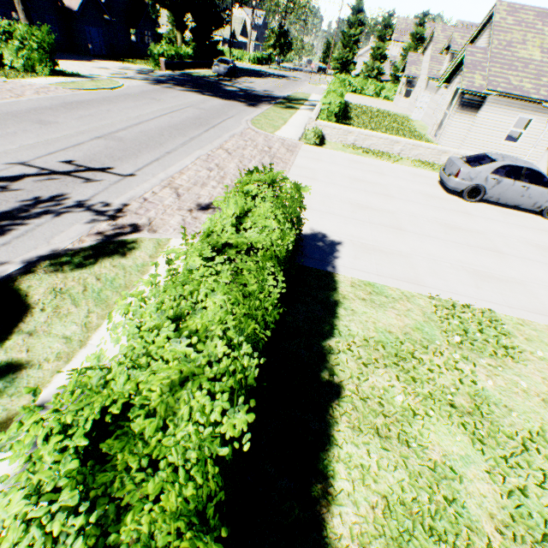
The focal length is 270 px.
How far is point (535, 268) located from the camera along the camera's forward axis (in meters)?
7.36

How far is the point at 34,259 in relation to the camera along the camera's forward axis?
15.8 feet

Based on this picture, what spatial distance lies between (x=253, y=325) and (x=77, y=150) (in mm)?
10038

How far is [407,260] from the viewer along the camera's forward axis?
6680 millimetres

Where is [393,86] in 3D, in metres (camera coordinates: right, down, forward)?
(16.91, -26.60, 38.78)

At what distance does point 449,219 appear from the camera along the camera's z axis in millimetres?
9055

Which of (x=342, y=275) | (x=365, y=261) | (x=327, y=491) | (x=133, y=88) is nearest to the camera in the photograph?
(x=327, y=491)

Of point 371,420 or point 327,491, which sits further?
point 371,420

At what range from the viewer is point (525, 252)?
8.03 meters

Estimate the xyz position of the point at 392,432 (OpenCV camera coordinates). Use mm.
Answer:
(1506, 2018, 3480)

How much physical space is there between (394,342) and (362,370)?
927 millimetres

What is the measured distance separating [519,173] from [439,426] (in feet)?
35.4

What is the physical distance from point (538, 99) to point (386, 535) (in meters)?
23.2

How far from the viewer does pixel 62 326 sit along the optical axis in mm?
3812

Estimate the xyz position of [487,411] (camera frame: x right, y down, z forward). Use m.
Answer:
(3.05, 1.96, 3.91)

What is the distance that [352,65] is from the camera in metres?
50.7

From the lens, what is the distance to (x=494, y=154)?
1052cm

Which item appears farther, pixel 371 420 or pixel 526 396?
pixel 526 396

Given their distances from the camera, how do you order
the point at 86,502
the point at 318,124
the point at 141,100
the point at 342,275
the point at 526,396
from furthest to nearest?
the point at 141,100
the point at 318,124
the point at 342,275
the point at 526,396
the point at 86,502

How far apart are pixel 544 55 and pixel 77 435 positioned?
2695 centimetres

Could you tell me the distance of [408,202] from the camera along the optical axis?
31.8ft

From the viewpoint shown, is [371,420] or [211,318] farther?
[371,420]

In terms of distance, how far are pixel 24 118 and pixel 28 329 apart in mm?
11251
